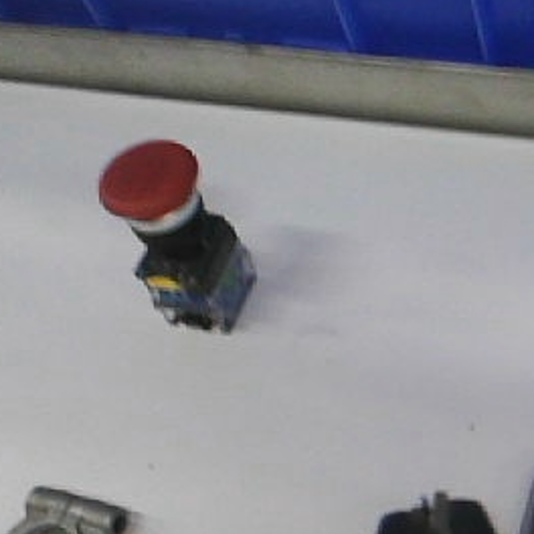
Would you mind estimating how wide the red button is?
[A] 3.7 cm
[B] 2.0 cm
[A] 3.7 cm
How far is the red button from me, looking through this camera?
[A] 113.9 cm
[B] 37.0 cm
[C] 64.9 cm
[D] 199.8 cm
[B] 37.0 cm
